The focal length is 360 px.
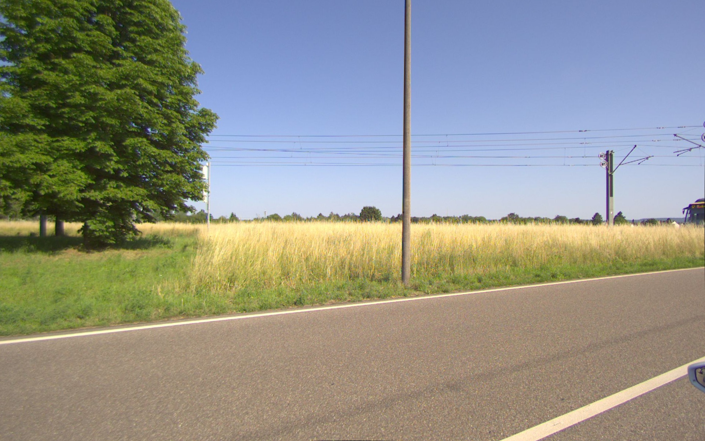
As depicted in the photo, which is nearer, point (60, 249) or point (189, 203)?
point (60, 249)

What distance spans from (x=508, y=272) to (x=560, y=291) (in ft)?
7.19

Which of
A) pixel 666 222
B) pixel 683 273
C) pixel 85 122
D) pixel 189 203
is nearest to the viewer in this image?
pixel 683 273

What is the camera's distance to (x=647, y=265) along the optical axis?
1169 cm

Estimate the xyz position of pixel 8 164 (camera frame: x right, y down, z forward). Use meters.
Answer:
(-9.28, -1.52, 9.69)

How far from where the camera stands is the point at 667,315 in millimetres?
5777

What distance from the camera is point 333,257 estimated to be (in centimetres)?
1029

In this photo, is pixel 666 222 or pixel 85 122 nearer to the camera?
pixel 85 122

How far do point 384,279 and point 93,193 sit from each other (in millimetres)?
9135

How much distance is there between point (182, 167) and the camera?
45.2 feet

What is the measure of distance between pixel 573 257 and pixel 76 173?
16.1 m

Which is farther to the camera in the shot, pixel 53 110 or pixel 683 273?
pixel 53 110

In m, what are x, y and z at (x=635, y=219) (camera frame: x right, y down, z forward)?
(15.14, -0.17, 19.54)

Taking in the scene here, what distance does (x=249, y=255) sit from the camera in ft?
31.1

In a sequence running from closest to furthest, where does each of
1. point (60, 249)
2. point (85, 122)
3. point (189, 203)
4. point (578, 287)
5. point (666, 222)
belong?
point (578, 287) → point (85, 122) → point (60, 249) → point (189, 203) → point (666, 222)

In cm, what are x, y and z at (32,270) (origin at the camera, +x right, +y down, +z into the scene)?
(-774, 109, 868)

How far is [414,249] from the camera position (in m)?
12.4

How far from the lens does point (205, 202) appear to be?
22.5 m

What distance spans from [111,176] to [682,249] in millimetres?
22858

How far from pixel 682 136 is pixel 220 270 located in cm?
2701

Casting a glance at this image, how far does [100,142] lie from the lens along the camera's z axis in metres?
10.4

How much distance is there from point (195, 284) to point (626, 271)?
11.4 meters

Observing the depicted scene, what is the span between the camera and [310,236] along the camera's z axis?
11456 millimetres
